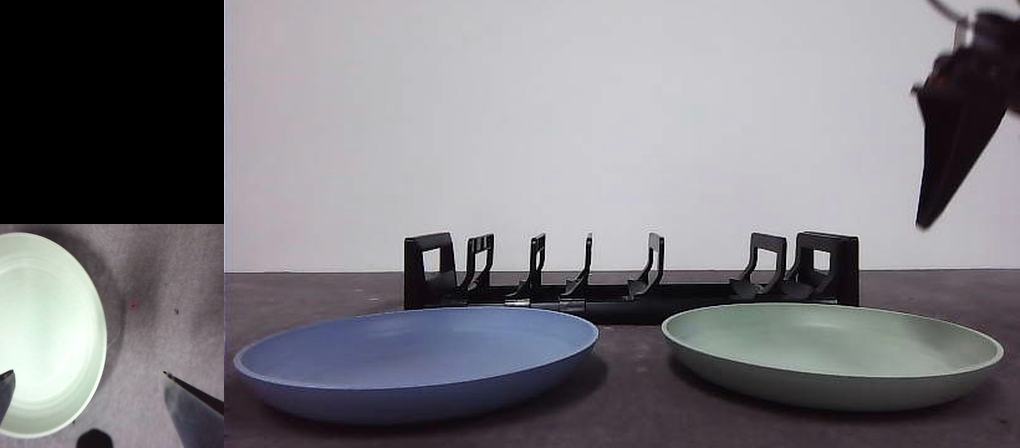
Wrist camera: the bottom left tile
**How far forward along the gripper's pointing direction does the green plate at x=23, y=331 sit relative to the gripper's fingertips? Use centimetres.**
10.7 centimetres.

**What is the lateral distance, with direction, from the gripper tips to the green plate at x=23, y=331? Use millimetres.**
77 millimetres left.

